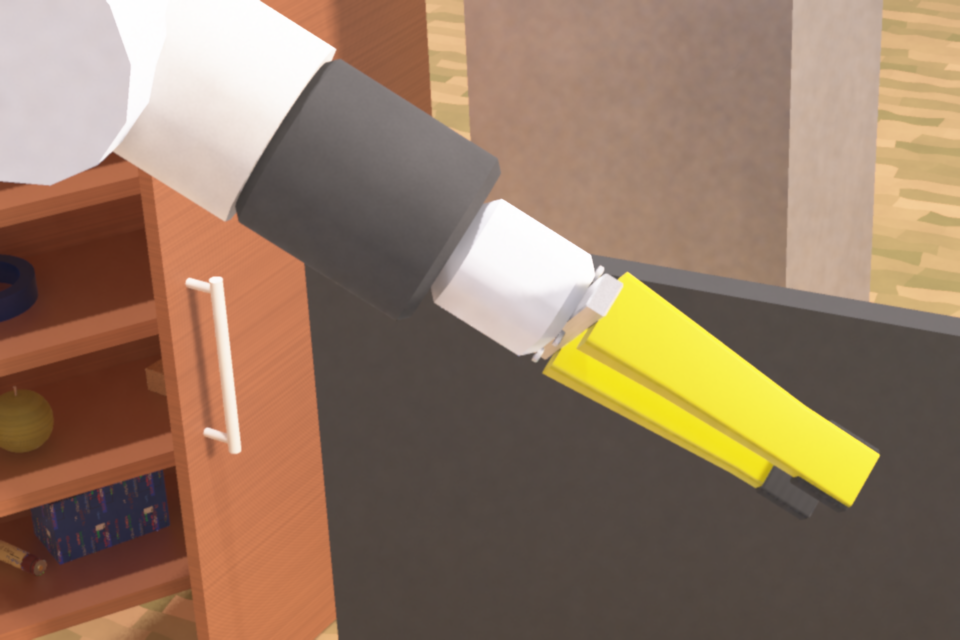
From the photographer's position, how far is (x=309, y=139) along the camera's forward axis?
1.989ft

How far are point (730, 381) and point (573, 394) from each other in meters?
0.699

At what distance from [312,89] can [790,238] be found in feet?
4.085

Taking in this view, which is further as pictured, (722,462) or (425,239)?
(722,462)

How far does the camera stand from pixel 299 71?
610mm

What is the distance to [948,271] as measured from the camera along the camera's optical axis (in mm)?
2795

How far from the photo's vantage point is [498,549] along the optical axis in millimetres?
1389

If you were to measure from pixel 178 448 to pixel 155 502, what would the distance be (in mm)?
401

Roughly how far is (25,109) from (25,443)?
5.275 ft

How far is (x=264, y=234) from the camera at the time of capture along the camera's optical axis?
0.626 meters

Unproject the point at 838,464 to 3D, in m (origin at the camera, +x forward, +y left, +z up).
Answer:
(0.618, -0.099, -0.040)

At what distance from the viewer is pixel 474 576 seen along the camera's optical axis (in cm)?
140.8

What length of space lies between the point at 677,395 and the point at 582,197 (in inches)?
50.29

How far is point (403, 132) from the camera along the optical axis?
2.014 feet

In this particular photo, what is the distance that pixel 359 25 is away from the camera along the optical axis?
2005 mm

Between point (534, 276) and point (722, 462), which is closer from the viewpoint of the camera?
point (534, 276)

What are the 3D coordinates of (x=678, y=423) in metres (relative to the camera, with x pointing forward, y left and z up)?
(0.656, -0.058, -0.030)

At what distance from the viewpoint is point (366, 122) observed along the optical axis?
61.1 centimetres

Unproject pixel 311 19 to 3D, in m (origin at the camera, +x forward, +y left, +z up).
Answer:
(1.940, 0.146, 0.261)

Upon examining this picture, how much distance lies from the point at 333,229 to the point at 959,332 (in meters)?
0.645
